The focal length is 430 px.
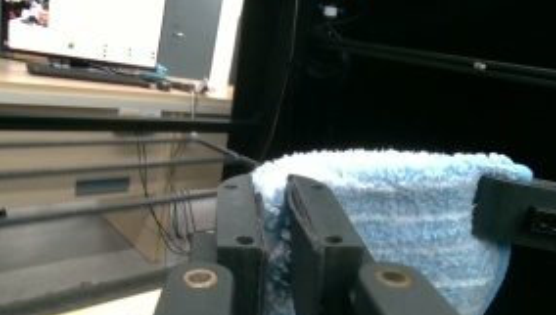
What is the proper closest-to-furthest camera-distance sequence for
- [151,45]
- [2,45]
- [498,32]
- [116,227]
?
1. [498,32]
2. [2,45]
3. [151,45]
4. [116,227]

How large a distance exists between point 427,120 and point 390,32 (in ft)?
0.981

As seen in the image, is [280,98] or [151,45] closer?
[280,98]

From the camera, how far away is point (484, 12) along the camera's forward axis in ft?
3.918

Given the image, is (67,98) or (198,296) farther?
(67,98)

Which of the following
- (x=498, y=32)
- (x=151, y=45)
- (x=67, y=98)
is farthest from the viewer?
(x=151, y=45)

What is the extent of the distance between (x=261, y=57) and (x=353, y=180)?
4.490ft

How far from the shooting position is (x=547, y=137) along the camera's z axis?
1.103 m

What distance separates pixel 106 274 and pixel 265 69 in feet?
3.310

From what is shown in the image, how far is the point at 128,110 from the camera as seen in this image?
1473 mm

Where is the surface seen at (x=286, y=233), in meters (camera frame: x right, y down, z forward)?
(0.002, 0.019, 0.104)

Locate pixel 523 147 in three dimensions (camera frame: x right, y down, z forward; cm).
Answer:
(60.5, -2.1, 113.8)

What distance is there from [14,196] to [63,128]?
47.9 centimetres

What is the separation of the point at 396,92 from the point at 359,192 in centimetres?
127.9

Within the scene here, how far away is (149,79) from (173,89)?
4.07 inches

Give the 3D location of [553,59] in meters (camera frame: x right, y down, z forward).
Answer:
(0.638, -0.226, 1.096)

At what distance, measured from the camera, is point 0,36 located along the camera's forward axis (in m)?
1.438

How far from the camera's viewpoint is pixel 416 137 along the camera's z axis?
1333mm

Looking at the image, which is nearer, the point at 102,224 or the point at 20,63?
the point at 20,63

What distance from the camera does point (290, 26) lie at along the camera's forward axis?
4.705 ft

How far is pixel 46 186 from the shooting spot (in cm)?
137.1

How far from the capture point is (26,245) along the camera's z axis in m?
1.666

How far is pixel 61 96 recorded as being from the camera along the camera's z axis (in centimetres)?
128.1
